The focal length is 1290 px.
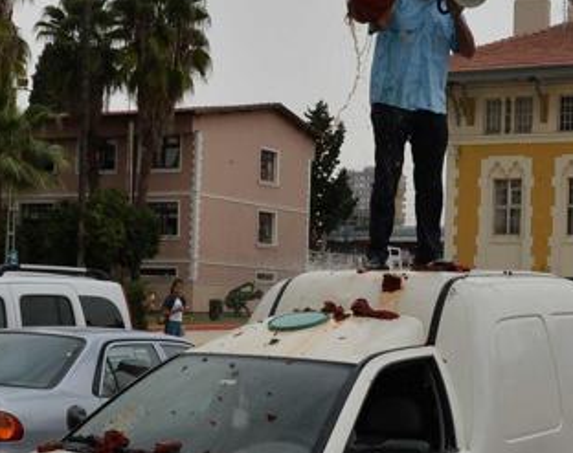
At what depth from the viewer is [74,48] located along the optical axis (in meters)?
48.9

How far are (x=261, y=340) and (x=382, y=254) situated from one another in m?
2.28

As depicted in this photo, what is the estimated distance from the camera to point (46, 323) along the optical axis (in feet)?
37.4

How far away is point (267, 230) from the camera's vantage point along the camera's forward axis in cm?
5678

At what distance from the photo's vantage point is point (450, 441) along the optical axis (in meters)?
5.79

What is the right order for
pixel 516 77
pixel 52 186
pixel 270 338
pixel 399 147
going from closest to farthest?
pixel 270 338
pixel 399 147
pixel 516 77
pixel 52 186

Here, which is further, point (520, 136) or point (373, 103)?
point (520, 136)

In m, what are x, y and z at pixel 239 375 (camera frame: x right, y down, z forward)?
(-0.21, 0.67, 5.73)

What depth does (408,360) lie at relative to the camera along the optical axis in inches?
226

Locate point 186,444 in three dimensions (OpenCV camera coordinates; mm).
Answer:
(-417, 911, 5314)

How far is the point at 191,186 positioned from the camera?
51.9 m

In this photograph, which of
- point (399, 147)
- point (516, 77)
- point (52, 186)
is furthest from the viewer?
point (52, 186)

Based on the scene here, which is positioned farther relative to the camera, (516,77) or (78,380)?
(516,77)

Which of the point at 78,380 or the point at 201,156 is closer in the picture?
the point at 78,380

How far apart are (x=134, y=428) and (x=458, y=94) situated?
42322mm

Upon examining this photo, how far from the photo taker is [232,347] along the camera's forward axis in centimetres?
602

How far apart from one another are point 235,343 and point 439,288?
1.00 m

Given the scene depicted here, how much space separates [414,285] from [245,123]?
4836 centimetres

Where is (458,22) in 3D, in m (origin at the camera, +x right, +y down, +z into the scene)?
(1.09, -1.29, 8.45)

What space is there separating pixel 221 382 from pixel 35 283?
6049 mm

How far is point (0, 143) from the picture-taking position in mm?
38314

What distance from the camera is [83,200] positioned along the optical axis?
149 ft

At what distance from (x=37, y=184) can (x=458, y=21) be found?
1270 inches
